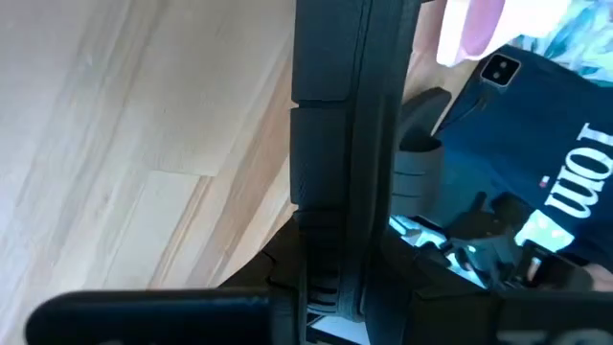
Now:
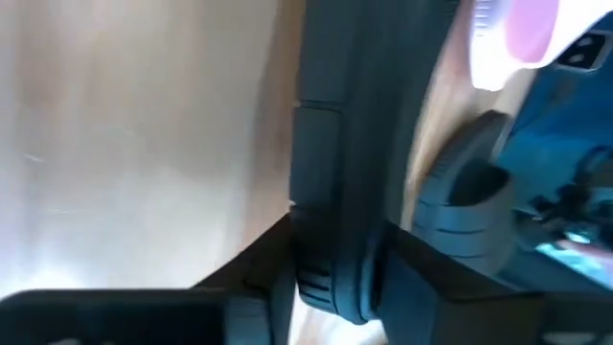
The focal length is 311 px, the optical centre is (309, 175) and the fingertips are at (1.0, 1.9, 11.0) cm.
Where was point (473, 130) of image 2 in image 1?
[424, 97]
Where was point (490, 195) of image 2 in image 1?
[428, 150]
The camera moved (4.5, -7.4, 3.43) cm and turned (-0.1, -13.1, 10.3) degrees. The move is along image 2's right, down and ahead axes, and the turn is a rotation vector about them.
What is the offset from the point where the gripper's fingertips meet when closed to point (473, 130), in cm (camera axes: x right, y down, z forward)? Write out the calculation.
In image 1: (424, 97)
Lens distortion: small
With the camera's turn undone = (424, 97) rotated by (0.1, 13.1, -10.3) degrees = (495, 59)
Parallax in y = 59 - 130 = -71 px
Pixels from centre = 59 - 175 = -116 px
Depth = (focal length * move down - pixels from centre * move ahead) / parallax = (311 * (-7.4) - (-116) * 3.43) / (-71) = (-2301.4 - (-397.88)) / (-71) = -1903.52 / (-71) = 26.8 cm
Right of the camera: about 14.3 cm
Down from the camera: about -3.9 cm
Offset = (right, down, depth) - fingertips = (14.3, -3.9, 26.8) - (1.0, 1.9, 11.0) = (13.3, -5.8, 15.8) cm
Between the fingers? no
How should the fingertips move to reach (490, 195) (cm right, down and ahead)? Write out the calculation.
In image 1: (428, 150)
Lens distortion: small
With the camera's turn undone = (428, 150) rotated by (0.1, 13.1, -10.3) degrees = (511, 116)
Parallax in y = 116 - 195 = -79 px
Pixels from centre = 116 - 175 = -59 px
Depth = (focal length * move down - pixels from centre * move ahead) / parallax = (311 * (-7.4) - (-59) * 3.43) / (-79) = (-2301.4 - (-202.37)) / (-79) = -2099.03 / (-79) = 26.6 cm
Right of the camera: about 15.7 cm
Down from the camera: about 1.7 cm
Offset = (right, down, depth) - fingertips = (15.7, 1.7, 26.6) - (1.0, 1.9, 11.0) = (14.7, -0.2, 15.6) cm
Between the fingers? no
